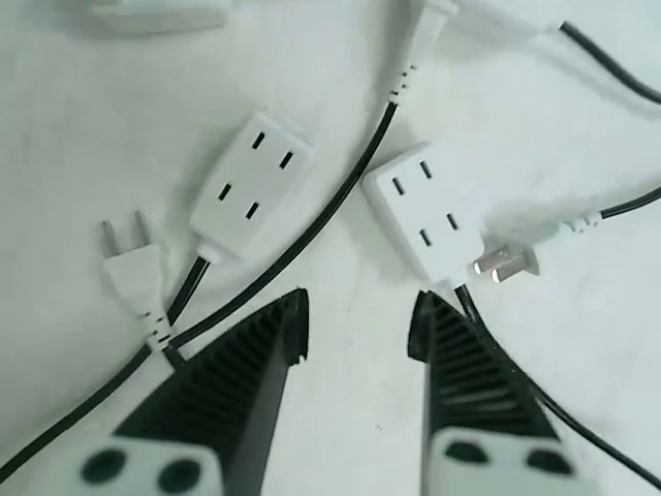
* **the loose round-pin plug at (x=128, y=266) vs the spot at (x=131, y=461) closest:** the spot at (x=131, y=461)
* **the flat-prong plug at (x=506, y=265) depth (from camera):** 0.200 m
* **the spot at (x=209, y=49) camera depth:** 0.188 m
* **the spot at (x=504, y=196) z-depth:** 0.199 m
